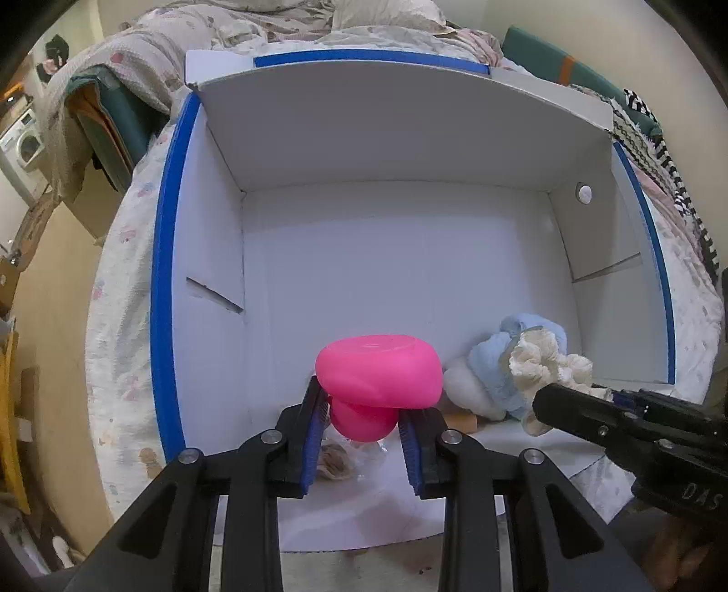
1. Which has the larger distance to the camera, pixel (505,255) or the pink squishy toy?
Pixel (505,255).
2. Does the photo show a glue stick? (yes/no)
No.
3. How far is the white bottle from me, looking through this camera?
Not in frame.
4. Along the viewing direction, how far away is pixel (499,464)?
6.7cm.
